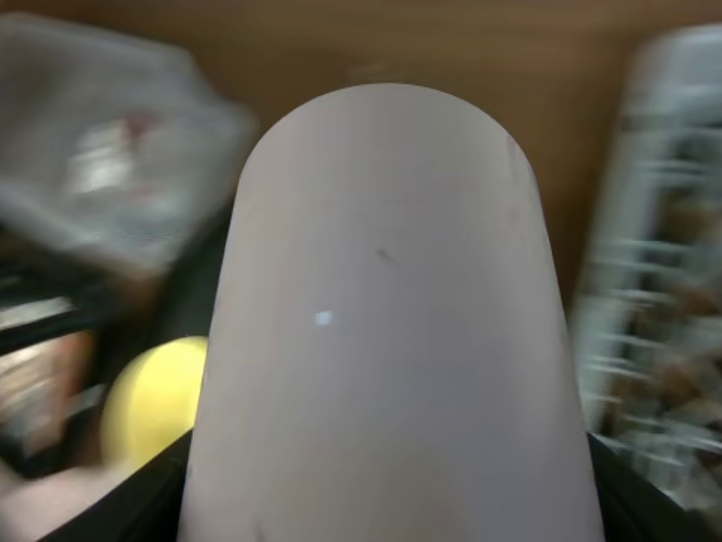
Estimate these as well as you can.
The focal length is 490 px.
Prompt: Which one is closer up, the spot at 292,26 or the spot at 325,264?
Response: spot at 325,264

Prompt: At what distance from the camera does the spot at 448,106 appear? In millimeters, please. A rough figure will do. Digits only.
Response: 95

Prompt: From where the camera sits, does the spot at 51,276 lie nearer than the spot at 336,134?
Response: No

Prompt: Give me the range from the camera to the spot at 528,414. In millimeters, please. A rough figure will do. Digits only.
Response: 74

